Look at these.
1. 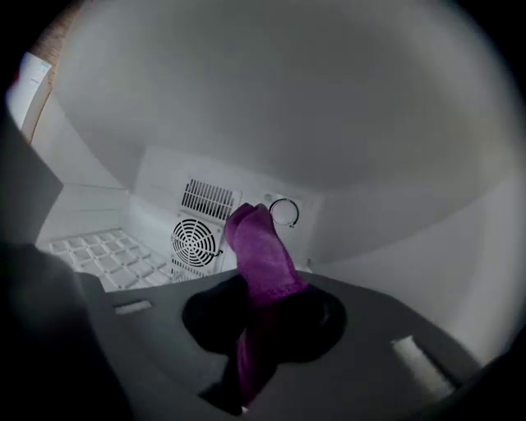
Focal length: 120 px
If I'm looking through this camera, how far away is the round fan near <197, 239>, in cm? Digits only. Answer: 17.2
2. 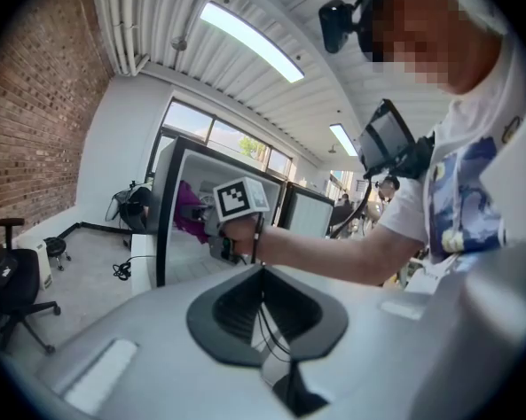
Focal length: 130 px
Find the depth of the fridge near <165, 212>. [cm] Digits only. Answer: 22.9
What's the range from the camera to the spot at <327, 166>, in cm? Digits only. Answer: 386.4
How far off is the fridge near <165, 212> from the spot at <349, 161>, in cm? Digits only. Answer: 436.1
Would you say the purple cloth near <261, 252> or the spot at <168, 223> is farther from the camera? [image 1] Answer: spot at <168, 223>
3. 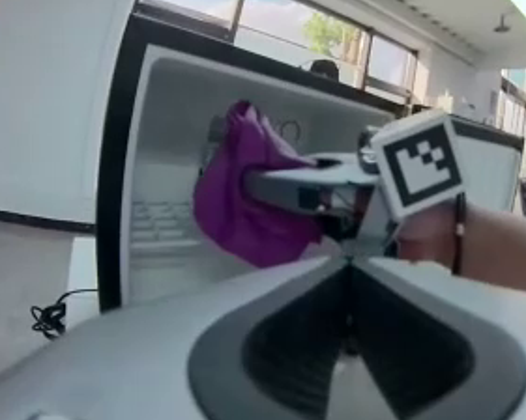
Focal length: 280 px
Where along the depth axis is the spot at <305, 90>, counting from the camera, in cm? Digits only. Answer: 26.3
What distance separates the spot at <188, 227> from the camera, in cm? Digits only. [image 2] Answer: 25.8
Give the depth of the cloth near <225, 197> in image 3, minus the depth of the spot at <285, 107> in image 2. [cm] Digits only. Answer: -168.3
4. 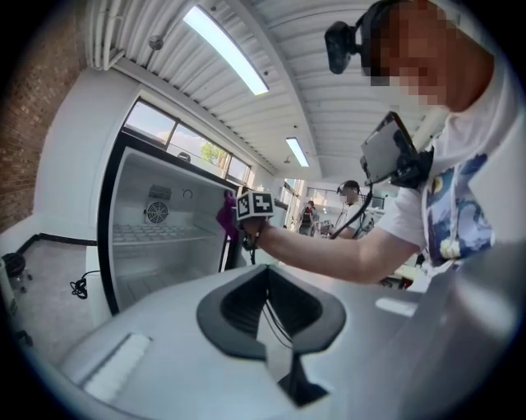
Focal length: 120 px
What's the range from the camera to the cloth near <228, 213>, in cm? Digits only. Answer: 40.9
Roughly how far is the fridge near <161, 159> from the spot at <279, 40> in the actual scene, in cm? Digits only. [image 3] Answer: 256.6
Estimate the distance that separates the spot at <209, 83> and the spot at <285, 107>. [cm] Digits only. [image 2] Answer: 138.9
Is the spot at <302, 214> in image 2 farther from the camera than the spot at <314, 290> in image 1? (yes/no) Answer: yes
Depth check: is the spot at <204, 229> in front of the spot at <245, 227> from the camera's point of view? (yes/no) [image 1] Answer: no
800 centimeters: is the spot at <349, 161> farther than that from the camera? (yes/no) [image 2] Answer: no
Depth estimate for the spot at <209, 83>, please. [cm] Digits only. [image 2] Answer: 157.0
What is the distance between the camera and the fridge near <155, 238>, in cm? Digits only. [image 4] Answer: 25.4
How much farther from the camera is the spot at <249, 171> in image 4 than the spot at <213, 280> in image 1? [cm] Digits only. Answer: 374.0
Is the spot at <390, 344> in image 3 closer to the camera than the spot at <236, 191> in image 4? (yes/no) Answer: yes
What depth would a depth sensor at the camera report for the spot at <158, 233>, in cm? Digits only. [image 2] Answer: 22.9
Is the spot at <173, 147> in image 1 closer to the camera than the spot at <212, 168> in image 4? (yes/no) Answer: yes
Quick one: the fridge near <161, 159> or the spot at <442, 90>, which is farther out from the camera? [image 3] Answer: spot at <442, 90>
